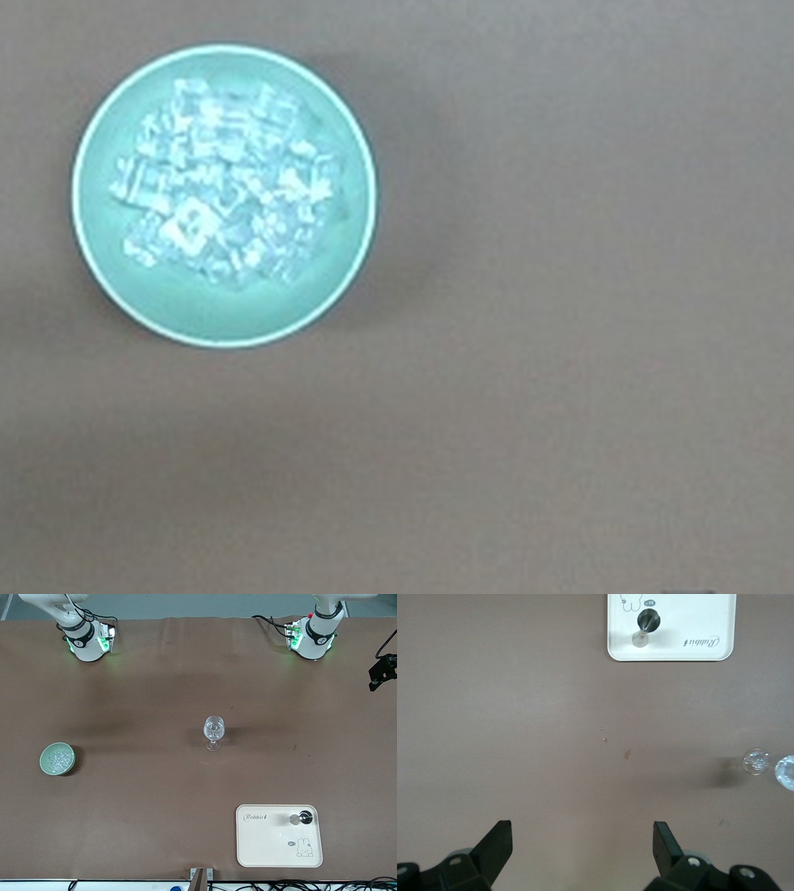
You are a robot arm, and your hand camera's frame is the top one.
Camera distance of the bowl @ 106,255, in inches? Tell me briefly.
Measured from the camera, the bowl @ 106,255 is 22.0 inches away.

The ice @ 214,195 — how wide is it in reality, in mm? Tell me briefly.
Measured across, the ice @ 214,195 comes to 98 millimetres.

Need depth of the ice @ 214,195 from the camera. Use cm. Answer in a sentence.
The range from the camera to the ice @ 214,195 is 57.0 centimetres.

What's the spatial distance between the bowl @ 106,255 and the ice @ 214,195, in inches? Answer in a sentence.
Between the bowl @ 106,255 and the ice @ 214,195, the distance is 2.2 inches.

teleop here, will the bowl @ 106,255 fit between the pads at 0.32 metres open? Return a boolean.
True

